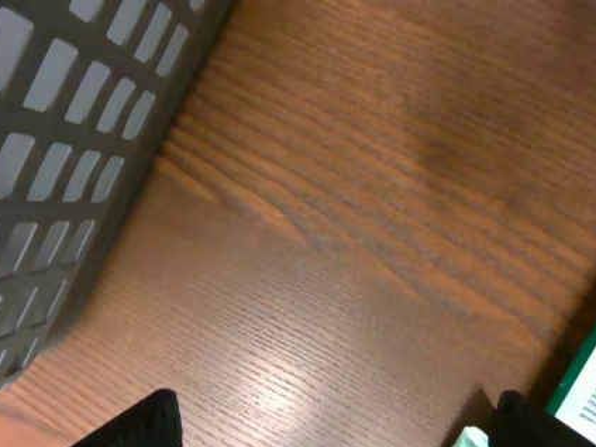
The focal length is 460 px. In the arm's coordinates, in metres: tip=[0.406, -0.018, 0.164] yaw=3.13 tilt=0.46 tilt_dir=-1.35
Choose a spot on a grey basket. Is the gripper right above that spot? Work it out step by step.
Grey basket: pixel (33, 86)
Going straight down, the gripper lands at: (365, 309)
Gap right in the image ≈ -0.109 m
Gap up in the image ≈ 0.091 m
Image right, in the arm's axes = (cos(yaw), sin(yaw)) = (cos(3.13), sin(3.13)) = (-1.000, 0.012)
Image up, in the arm's axes = (-sin(yaw), cos(yaw)) = (-0.012, -1.000)
Move = gap right × image right + gap up × image up = -0.109 × (-1.000, 0.012) + 0.091 × (-0.012, -1.000) = (0.108, -0.092) m
Target = tip + move = (0.406, -0.018) + (0.108, -0.092) = (0.514, -0.110) m
Length of the move = √(0.108² + (-0.092)²) = 0.142 m
Lined up (within 0.02 m)? 0.142 ≥ 0.02, so no
